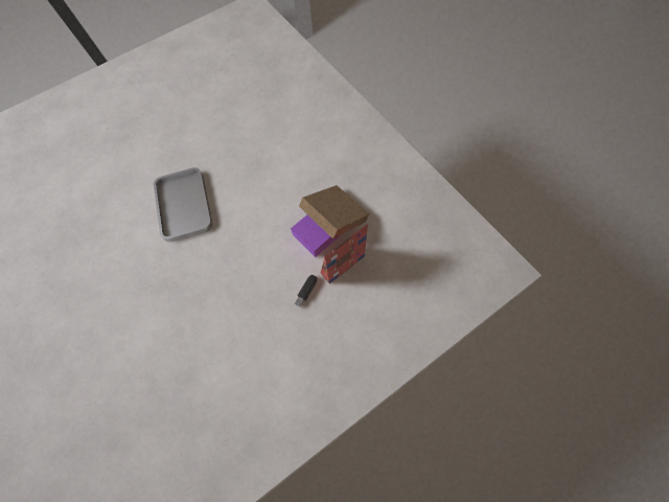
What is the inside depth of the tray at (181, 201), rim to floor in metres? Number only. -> 0.008
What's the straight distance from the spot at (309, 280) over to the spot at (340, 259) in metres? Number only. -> 0.068
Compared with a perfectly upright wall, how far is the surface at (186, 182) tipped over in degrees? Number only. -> 90
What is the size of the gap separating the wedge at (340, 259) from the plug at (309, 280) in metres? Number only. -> 0.009
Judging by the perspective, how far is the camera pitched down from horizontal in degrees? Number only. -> 67
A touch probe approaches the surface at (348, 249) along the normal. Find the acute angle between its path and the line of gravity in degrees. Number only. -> 90
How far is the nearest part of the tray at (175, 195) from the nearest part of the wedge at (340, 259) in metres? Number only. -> 0.188
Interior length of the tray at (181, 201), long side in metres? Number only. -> 0.110
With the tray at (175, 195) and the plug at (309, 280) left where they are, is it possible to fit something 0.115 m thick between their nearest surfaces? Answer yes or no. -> yes
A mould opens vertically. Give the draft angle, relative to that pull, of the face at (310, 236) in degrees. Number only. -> 90
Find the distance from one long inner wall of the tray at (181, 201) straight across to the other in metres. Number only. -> 0.070
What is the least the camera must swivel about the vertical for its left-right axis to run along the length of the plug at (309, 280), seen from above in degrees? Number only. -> 61
